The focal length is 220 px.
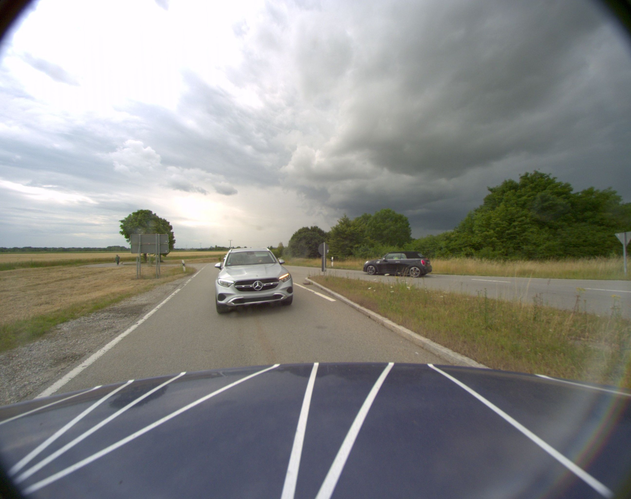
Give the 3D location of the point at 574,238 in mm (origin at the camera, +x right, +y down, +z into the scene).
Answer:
(23535, -1198, 20193)

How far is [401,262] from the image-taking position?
1201 cm

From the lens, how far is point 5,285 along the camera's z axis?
12271mm

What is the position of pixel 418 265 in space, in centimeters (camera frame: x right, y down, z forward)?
(532, 72, 1162)

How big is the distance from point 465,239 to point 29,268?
47895mm

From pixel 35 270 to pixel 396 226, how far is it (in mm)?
41753

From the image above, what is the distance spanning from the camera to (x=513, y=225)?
875 inches

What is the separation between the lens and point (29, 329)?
4964 millimetres

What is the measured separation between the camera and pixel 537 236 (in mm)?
20448

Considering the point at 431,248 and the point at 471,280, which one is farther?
the point at 431,248

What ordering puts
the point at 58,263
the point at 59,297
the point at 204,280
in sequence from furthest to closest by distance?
1. the point at 58,263
2. the point at 204,280
3. the point at 59,297

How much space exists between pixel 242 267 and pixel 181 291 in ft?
14.5

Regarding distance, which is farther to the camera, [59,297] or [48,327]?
[59,297]

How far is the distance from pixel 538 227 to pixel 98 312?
3249cm

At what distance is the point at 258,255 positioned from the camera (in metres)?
6.98

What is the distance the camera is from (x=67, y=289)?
11.5 m

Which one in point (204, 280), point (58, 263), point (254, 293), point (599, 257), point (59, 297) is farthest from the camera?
point (58, 263)

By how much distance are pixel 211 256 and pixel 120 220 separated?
3491cm

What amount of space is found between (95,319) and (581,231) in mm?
33981

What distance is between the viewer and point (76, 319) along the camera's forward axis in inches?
231

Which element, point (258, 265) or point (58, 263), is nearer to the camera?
point (258, 265)

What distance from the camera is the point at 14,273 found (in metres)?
19.1

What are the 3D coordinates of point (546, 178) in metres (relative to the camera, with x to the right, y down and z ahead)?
(24.80, -7.93, 23.95)
